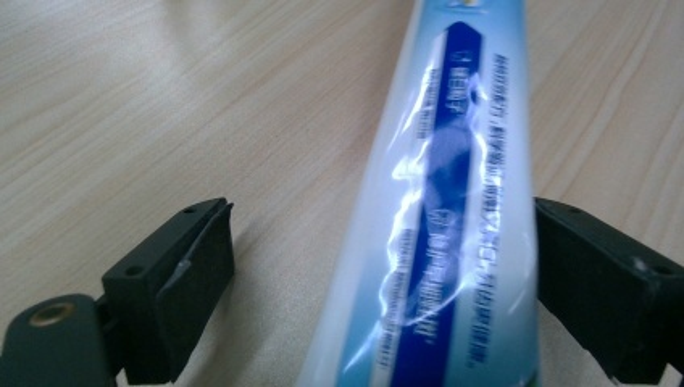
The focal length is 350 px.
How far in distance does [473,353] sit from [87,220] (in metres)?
0.117

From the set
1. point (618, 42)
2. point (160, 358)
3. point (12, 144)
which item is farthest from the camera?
point (618, 42)

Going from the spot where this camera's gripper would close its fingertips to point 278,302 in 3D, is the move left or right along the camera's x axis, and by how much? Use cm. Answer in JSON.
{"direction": "left", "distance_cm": 2.8}

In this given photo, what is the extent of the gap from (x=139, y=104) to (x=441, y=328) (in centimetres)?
13.0

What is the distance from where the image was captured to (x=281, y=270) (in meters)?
0.105

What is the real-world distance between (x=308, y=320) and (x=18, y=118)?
131 mm

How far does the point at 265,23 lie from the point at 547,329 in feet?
0.516

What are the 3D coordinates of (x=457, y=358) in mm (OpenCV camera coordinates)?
(24, 34, 73)

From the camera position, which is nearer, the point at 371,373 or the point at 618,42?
the point at 371,373

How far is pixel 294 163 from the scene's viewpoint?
121mm

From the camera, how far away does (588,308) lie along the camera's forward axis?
7.1 cm

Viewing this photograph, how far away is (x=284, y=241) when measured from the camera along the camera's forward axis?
0.356ft

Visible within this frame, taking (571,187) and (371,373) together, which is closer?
(371,373)

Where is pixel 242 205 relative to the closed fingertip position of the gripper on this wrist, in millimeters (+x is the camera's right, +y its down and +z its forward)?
(-42, -4, 0)

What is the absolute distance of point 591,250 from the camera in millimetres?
69

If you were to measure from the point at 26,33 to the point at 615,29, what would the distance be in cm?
26.0

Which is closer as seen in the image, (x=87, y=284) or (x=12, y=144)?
(x=87, y=284)

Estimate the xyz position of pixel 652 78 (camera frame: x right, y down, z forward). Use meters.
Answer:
(0.126, -0.047, 0.142)

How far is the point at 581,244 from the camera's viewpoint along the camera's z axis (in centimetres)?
7.1

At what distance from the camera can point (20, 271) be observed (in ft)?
0.337

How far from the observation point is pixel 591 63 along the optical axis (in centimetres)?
14.6

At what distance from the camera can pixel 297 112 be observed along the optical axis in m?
0.132

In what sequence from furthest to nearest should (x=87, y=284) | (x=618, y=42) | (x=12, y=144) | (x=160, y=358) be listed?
1. (x=618, y=42)
2. (x=12, y=144)
3. (x=87, y=284)
4. (x=160, y=358)

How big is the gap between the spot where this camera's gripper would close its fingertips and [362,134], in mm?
32

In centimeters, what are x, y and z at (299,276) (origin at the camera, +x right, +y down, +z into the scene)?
(-1.3, 2.5, 10.4)

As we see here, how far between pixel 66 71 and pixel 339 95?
0.364 feet

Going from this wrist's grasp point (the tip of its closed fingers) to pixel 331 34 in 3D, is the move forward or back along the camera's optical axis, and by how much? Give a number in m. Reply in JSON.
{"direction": "forward", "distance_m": 0.039}
